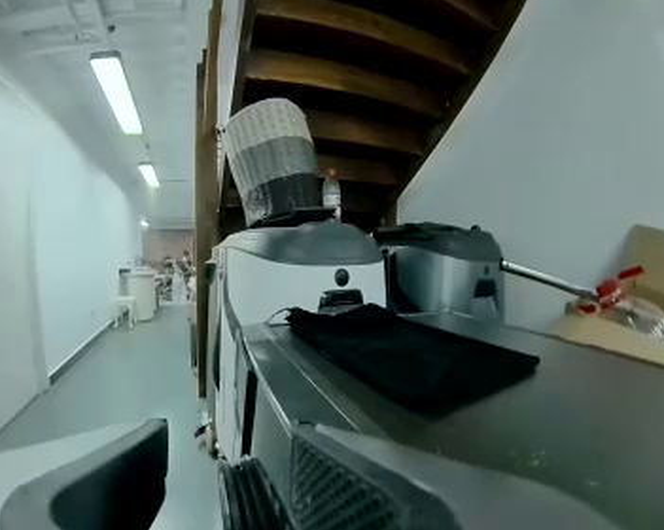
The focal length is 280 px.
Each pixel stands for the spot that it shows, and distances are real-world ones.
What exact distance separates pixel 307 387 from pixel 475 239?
1188mm

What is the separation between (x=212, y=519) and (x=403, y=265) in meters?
1.316

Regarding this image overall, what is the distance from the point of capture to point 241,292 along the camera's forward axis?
851 millimetres

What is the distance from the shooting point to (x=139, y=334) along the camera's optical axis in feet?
9.344

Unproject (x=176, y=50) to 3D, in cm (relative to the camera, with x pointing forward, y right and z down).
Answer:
(163.8, -101.0, -165.0)

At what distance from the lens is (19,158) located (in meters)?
1.024

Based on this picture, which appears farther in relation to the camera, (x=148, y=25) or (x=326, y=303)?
(x=148, y=25)

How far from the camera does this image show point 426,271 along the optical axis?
124.4 cm

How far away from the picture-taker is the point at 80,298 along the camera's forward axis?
6.520ft

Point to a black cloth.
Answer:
(419, 354)

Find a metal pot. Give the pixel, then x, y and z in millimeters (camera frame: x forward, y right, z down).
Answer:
[447,269], at (1196, 465, 16)

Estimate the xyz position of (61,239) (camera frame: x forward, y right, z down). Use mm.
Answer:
(1639, -2170, -253)

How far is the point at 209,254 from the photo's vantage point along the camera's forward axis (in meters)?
1.679

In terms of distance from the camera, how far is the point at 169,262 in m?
3.685

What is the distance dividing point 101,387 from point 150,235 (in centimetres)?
262.2

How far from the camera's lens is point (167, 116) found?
246.8cm

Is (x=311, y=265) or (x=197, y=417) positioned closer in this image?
(x=311, y=265)

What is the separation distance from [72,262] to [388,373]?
2.798 metres

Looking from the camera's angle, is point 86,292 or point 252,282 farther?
point 86,292
